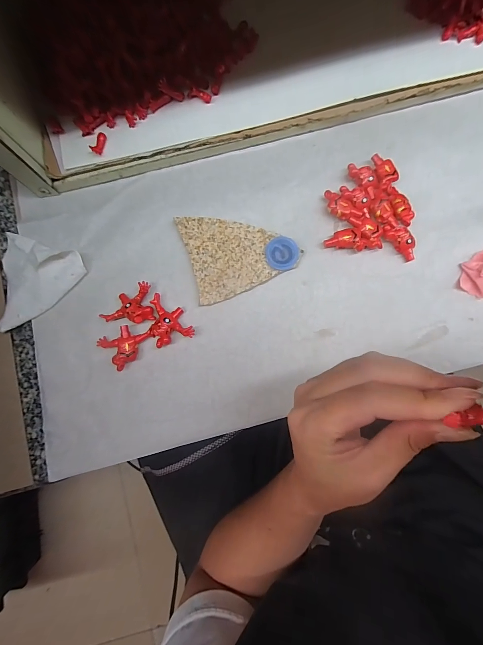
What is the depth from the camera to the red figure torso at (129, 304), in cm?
26.0
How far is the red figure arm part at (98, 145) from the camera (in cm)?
26.2
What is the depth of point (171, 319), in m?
0.251
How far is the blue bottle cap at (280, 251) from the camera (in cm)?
26.5
